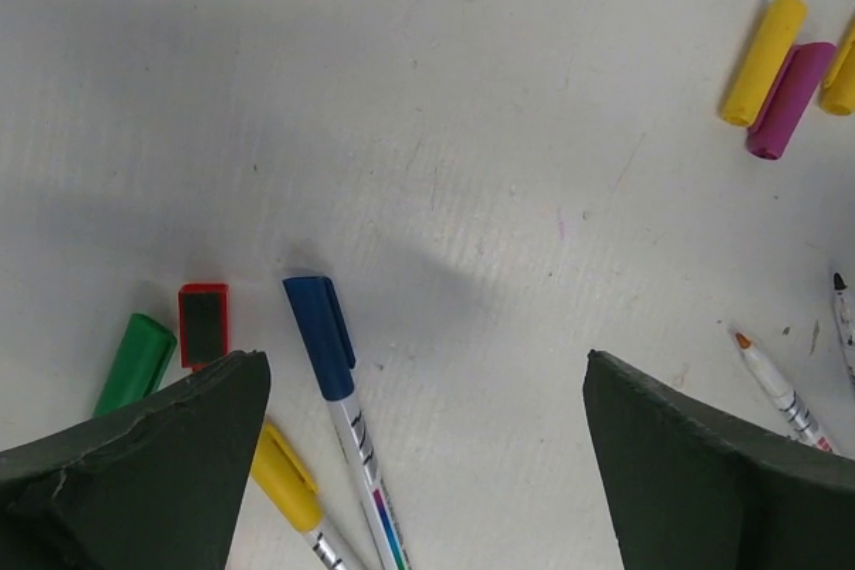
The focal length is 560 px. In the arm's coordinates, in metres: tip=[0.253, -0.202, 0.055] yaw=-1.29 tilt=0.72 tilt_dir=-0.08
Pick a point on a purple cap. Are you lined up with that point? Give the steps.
Purple cap: pixel (804, 68)
Going straight down, the gripper lands at: (389, 327)
Offset right in the picture ≈ 0.146 m
Offset up in the picture ≈ 0.088 m
Picture right, in the arm's axes = (cos(yaw), sin(yaw)) = (cos(-1.29), sin(-1.29)) = (0.277, -0.961)
Picture up, in the arm's axes = (-sin(yaw), cos(yaw)) = (0.961, 0.277)
Move = offset right × picture right + offset up × picture up = 0.146 × (0.277, -0.961) + 0.088 × (0.961, 0.277) = (0.125, -0.116) m
New position = tip + move = (0.253, -0.202) + (0.125, -0.116) = (0.378, -0.318) m
Length of the move = √(0.125² + (-0.116)²) = 0.171 m
Lined up (within 0.02 m)? 0.171 ≥ 0.02, so no
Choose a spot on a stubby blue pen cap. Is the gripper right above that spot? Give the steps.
Stubby blue pen cap: pixel (313, 301)
Going straight down, the gripper lands at: (389, 327)
Offset right in the picture ≈ -0.026 m
Offset up in the picture ≈ 0.013 m
Picture right, in the arm's axes = (cos(yaw), sin(yaw)) = (cos(-1.29), sin(-1.29)) = (0.277, -0.961)
Picture up, in the arm's axes = (-sin(yaw), cos(yaw)) = (0.961, 0.277)
Move = offset right × picture right + offset up × picture up = -0.026 × (0.277, -0.961) + 0.013 × (0.961, 0.277) = (0.005, 0.029) m
New position = tip + move = (0.253, -0.202) + (0.005, 0.029) = (0.258, -0.173) m
Length of the move = √(0.005² + 0.029²) = 0.029 m
Lined up (within 0.02 m)? 0.029 ≥ 0.02, so no
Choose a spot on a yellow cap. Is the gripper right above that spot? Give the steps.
Yellow cap: pixel (278, 471)
Going straight down, the gripper lands at: (389, 327)
Offset right in the picture ≈ -0.039 m
Offset up in the picture ≈ -0.044 m
Picture right, in the arm's axes = (cos(yaw), sin(yaw)) = (cos(-1.29), sin(-1.29)) = (0.277, -0.961)
Picture up, in the arm's axes = (-sin(yaw), cos(yaw)) = (0.961, 0.277)
Move = offset right × picture right + offset up × picture up = -0.039 × (0.277, -0.961) + (-0.044) × (0.961, 0.277) = (-0.053, 0.025) m
New position = tip + move = (0.253, -0.202) + (-0.053, 0.025) = (0.200, -0.177) m
Length of the move = √((-0.053)² + 0.025²) = 0.059 m
Lined up (within 0.02 m)? 0.059 ≥ 0.02, so no
